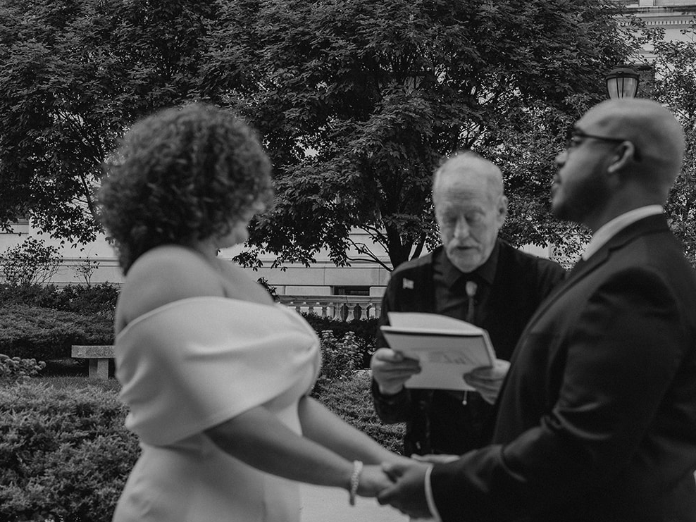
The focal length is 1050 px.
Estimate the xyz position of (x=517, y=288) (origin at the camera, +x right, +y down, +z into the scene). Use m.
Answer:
(0.65, 0.11, 4.00)

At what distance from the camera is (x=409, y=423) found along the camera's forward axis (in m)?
4.00

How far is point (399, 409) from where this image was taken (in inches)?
153

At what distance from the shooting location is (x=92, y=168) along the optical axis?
2147cm

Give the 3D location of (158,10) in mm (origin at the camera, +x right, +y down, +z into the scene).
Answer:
(-3649, -4839, 20590)

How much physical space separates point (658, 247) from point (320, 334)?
51.4ft

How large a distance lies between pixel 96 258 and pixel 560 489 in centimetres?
2892

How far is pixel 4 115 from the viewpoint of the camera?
20.9m

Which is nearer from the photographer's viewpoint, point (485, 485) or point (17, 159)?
point (485, 485)

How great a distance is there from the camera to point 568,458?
7.51 feet

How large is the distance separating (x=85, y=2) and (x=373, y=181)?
721 centimetres

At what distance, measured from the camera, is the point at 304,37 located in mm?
18671

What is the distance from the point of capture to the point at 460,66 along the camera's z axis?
1882 centimetres

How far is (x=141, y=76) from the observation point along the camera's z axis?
20.4 m

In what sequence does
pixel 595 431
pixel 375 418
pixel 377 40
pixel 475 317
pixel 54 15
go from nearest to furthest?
pixel 595 431 → pixel 475 317 → pixel 375 418 → pixel 377 40 → pixel 54 15

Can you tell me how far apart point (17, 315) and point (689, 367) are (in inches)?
721

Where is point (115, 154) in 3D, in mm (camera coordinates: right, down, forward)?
(-615, -282, 2825)

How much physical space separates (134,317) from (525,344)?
941mm

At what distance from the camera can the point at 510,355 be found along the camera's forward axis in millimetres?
4059

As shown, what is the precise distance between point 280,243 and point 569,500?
1818 cm

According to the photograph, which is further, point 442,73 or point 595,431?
point 442,73

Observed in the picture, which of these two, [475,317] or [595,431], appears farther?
[475,317]

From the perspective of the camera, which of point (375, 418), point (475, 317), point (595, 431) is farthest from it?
point (375, 418)
